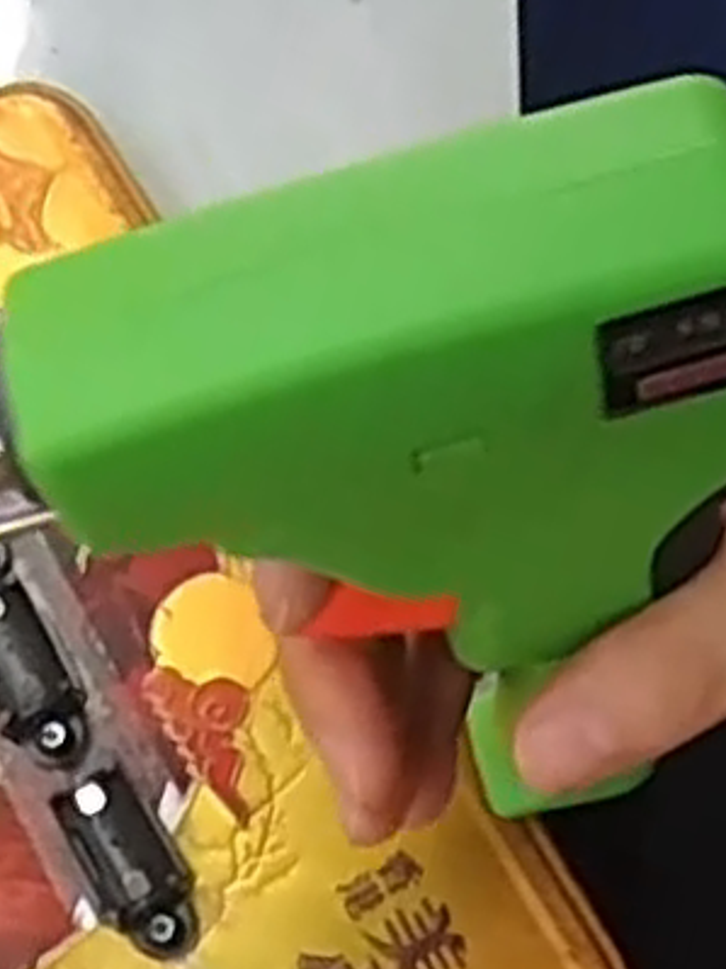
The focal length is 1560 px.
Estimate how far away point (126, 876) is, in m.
0.272
